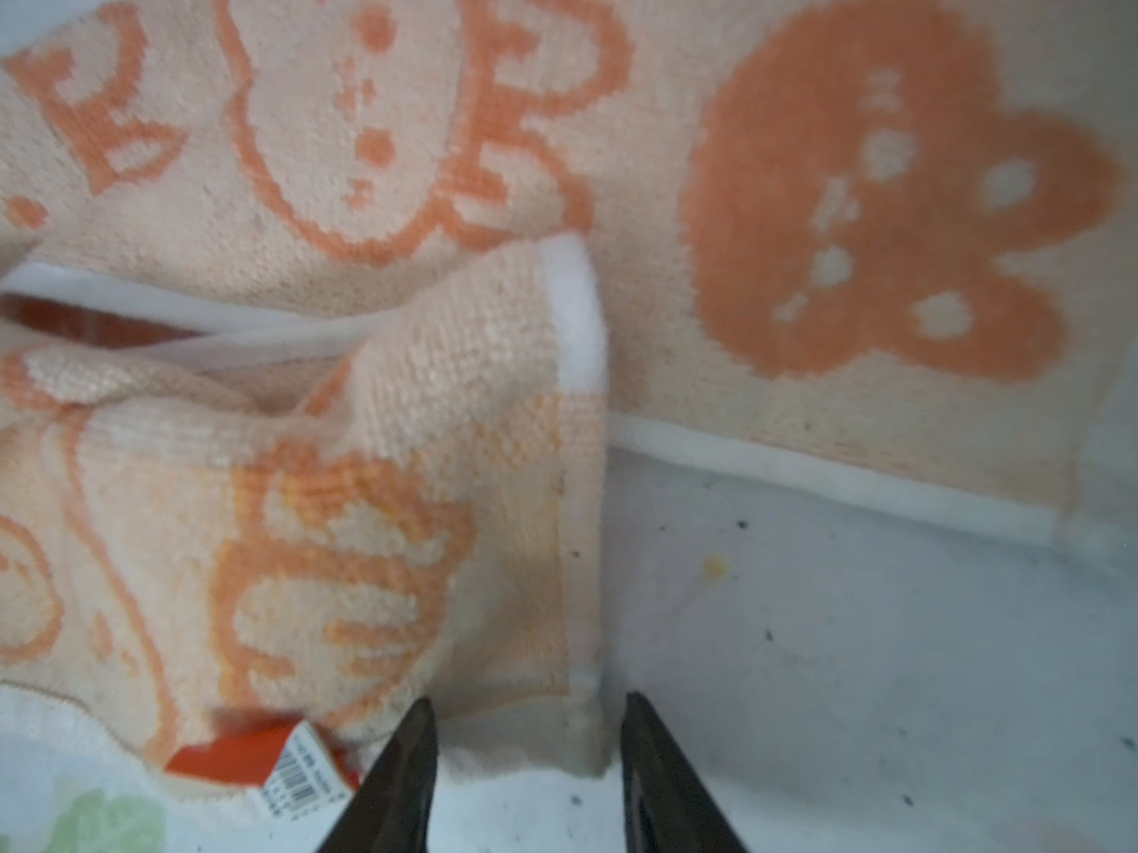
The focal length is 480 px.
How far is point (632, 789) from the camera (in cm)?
8.2
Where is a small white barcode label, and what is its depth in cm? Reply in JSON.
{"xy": [306, 783], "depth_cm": 9.2}
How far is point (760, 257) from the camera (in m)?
0.078
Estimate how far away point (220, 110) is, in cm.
9.1
